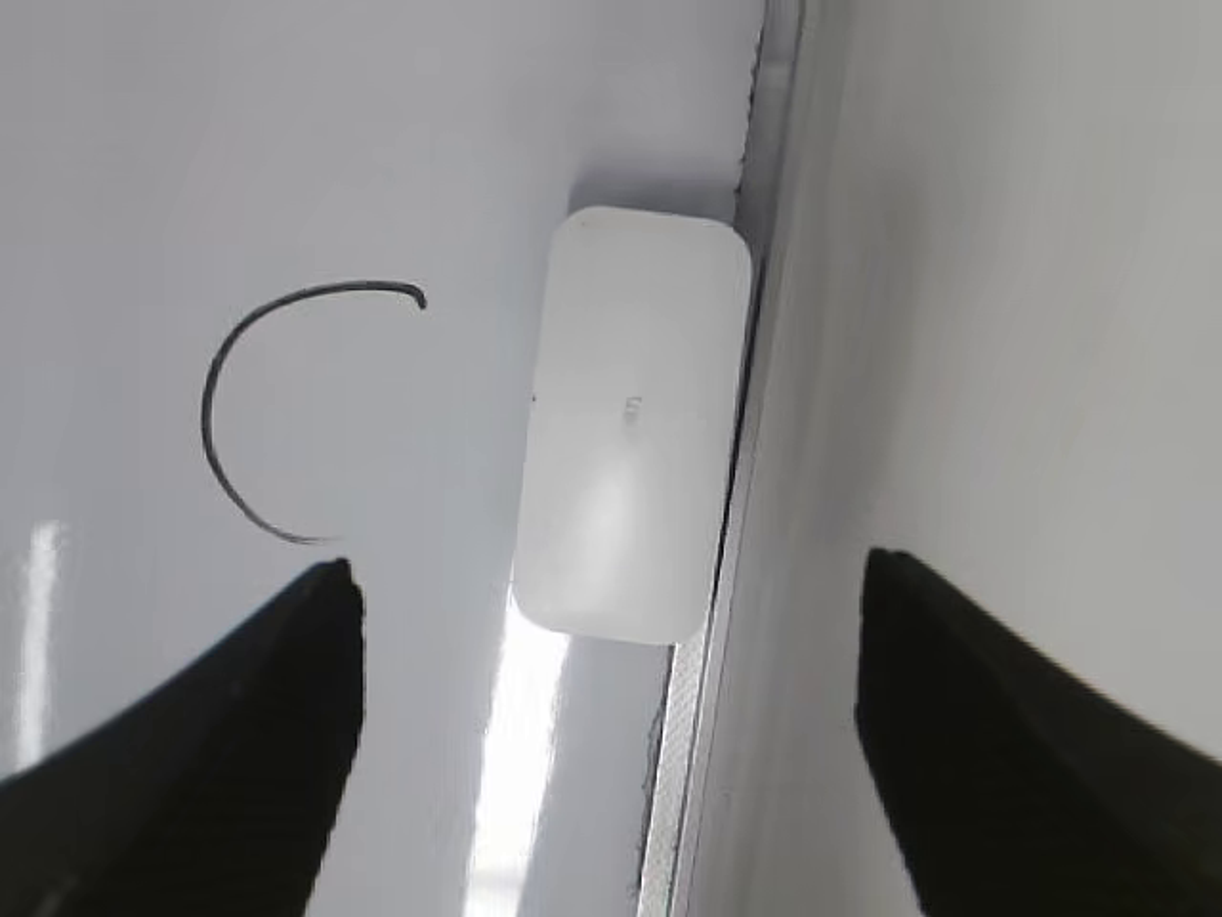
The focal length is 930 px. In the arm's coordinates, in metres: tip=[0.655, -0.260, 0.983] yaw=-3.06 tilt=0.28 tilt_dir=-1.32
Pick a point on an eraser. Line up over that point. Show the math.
Eraser: at (631, 426)
Where the gripper would land: (621, 427)
Offset right in the picture ~ 0.003 m
Offset up in the picture ~ 0.000 m
Picture right, in the arm's axes = (cos(yaw), sin(yaw)) = (cos(-3.06), sin(-3.06)) = (-0.997, -0.082)
Picture up, in the arm's axes = (-sin(yaw), cos(yaw)) = (0.082, -0.997)
Move = offset right * picture right + offset up * picture up = 0.003 * (-0.997, -0.082) + 0.000 * (0.082, -0.997) = (-0.003, 0.000) m
New position = tip + move = (0.655, -0.260) + (-0.003, 0.000) = (0.652, -0.260) m
Length of the move = sqrt((-0.003)**2 + 0.000**2) = 0.003 m
Lined up already (within 0.02 m)? 0.003 < 0.02, so yes
